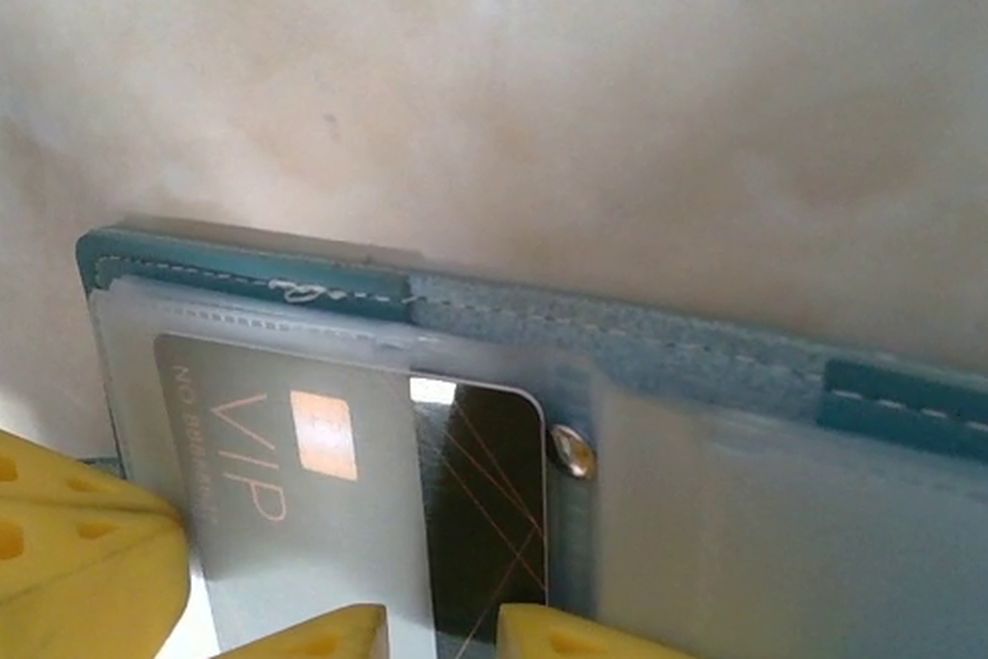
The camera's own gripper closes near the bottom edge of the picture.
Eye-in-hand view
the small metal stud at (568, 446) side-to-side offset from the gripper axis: Right by 1.2 cm
